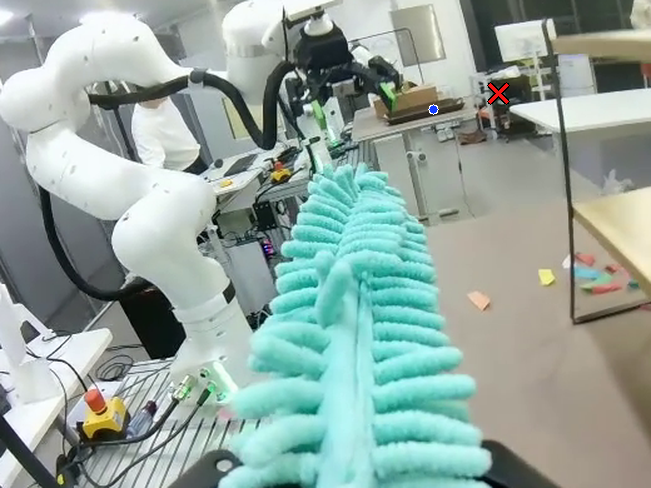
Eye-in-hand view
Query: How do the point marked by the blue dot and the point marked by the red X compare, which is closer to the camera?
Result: the point marked by the blue dot
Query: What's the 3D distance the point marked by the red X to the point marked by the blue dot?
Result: 11.3 ft
